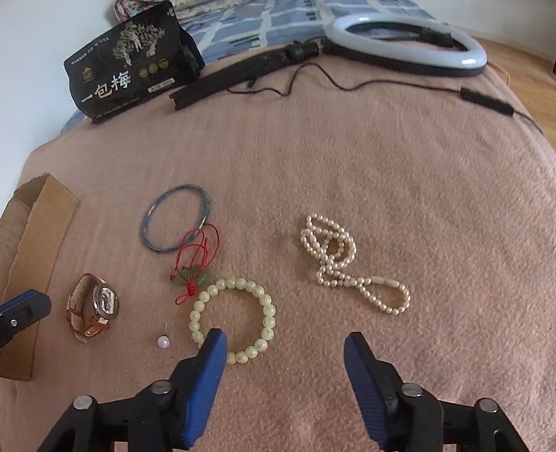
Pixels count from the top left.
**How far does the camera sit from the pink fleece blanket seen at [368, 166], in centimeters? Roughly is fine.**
It's roughly 22 cm from the lens.

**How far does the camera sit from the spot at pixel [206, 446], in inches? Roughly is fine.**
Looks like 5 in.

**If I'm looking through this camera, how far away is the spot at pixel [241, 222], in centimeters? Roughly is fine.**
Depth: 21 cm.

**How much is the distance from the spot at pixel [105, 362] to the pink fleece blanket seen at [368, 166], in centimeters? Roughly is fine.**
Estimated: 27 cm.

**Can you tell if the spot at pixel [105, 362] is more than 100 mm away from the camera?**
yes

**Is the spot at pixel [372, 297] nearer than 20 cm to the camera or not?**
yes

